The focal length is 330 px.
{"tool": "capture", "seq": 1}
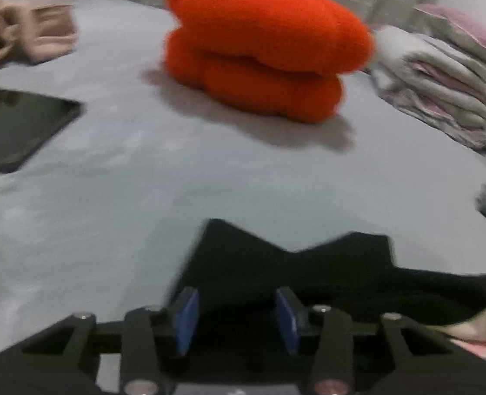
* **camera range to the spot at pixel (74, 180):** 0.271m
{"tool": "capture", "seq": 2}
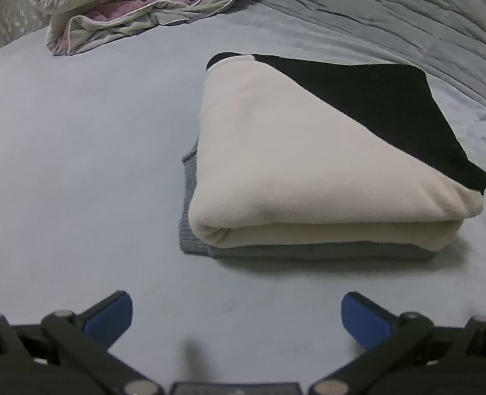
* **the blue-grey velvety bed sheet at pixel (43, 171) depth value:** 0.319m
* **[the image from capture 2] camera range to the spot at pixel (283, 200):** 0.168m
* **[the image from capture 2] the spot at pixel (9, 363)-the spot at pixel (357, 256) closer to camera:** the spot at pixel (9, 363)
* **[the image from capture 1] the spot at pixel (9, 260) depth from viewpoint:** 0.186m
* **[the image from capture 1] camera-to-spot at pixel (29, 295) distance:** 0.173m
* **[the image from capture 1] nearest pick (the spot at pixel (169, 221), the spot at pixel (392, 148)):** the spot at pixel (169, 221)
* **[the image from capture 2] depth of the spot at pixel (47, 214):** 0.273m
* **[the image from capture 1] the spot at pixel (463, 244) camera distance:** 0.410m
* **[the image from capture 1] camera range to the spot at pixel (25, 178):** 0.253m
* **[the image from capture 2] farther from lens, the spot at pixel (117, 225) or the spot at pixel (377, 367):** the spot at pixel (117, 225)
